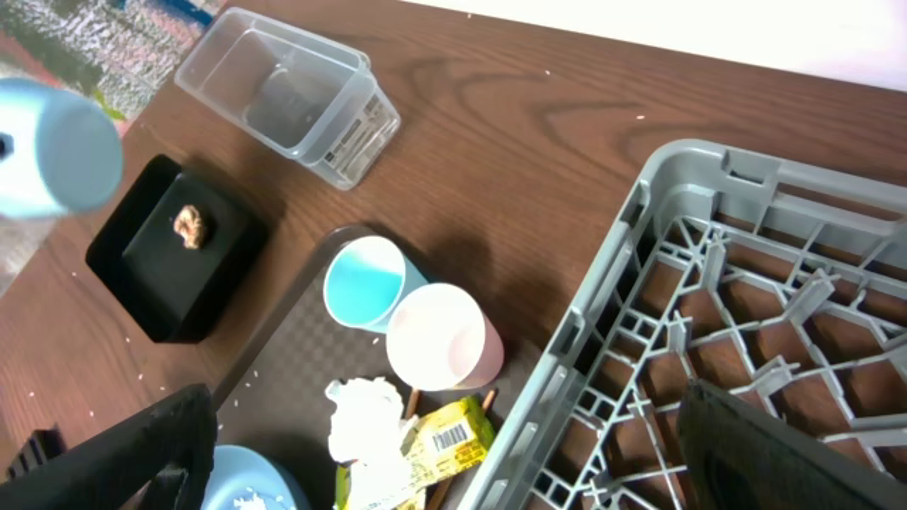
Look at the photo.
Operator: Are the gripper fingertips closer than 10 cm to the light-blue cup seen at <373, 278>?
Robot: nope
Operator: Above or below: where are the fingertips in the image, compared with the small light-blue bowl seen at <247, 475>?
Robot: above
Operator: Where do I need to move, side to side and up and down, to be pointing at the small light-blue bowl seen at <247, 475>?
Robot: left: 19.3 cm; down: 30.1 cm
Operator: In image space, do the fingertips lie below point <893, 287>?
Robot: yep
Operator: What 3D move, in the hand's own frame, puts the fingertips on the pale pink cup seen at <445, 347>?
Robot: left: 0.4 cm; down: 14.8 cm; forward: 22.7 cm
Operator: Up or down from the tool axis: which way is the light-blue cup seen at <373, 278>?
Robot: down
